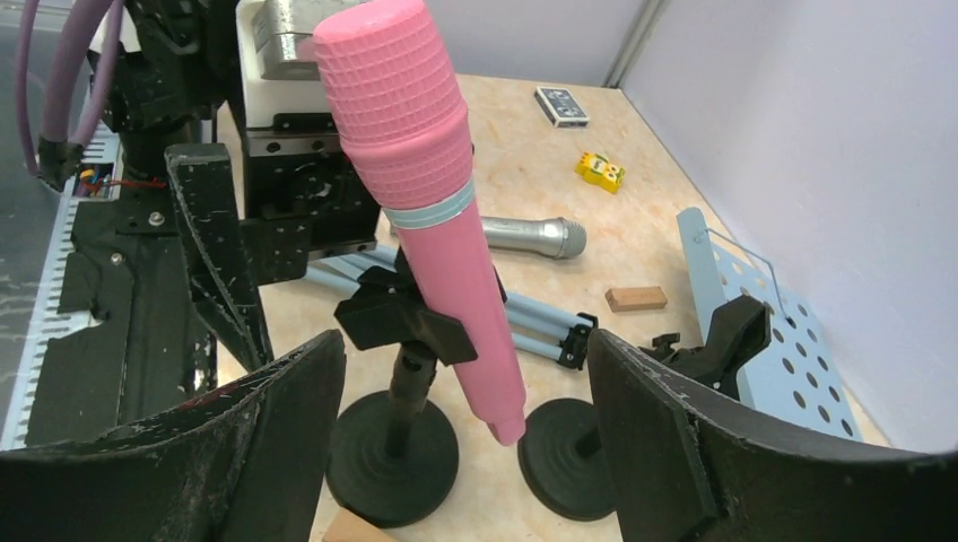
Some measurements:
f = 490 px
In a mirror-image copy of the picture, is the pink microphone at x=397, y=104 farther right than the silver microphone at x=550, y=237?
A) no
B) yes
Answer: B)
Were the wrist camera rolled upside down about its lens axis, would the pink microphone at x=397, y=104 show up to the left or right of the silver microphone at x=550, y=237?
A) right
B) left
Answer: A)
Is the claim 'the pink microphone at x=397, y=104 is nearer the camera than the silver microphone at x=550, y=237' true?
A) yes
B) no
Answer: A)
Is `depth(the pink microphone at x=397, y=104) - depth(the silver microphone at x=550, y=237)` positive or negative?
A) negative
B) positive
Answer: A)
